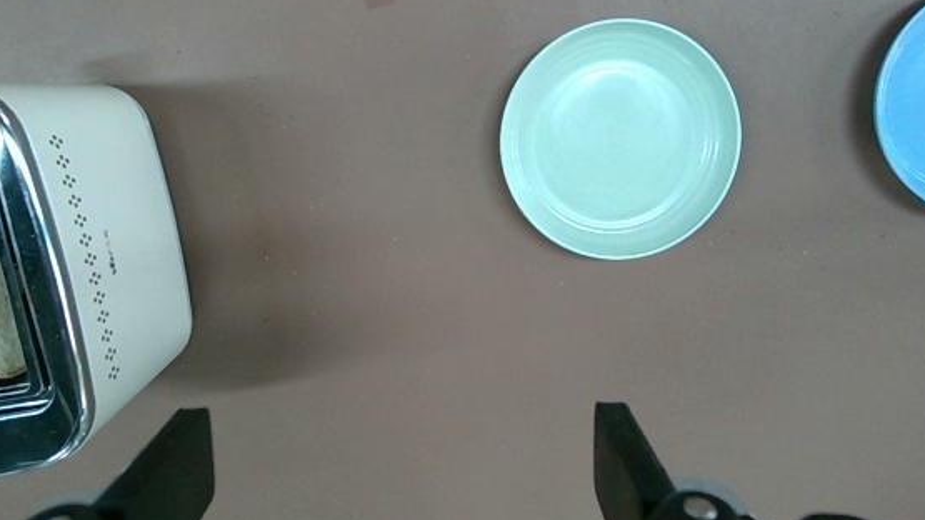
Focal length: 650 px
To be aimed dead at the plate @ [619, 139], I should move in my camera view up.
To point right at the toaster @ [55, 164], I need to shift 23.8 cm left and 4.8 cm up.
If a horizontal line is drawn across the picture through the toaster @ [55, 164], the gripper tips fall below it.
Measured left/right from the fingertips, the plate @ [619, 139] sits 15.4 cm right.
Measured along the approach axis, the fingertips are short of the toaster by 24.5 cm.
